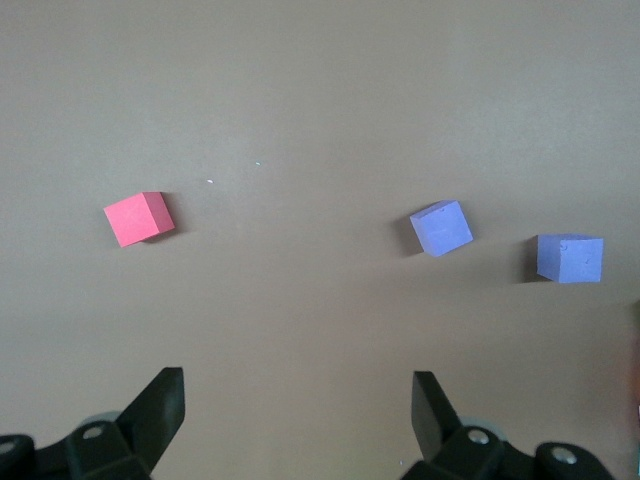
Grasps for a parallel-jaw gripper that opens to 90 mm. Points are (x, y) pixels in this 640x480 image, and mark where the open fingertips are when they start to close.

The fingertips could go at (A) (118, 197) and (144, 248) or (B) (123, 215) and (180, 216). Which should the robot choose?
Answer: A

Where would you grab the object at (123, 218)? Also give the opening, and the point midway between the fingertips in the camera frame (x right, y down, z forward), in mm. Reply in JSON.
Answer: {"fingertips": [[121, 193], [152, 247]], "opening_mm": 87, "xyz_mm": [-271, -34, 561]}

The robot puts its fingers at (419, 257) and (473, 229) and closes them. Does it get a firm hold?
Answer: Yes

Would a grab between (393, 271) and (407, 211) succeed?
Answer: No

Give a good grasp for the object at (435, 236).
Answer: [[410, 239], [467, 214]]

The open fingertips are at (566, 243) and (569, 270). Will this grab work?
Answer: No

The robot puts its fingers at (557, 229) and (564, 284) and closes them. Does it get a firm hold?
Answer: Yes

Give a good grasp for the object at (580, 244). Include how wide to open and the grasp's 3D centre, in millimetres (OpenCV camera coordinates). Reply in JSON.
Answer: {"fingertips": [[566, 228], [568, 286]], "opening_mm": 87, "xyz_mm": [361, 19, 567]}

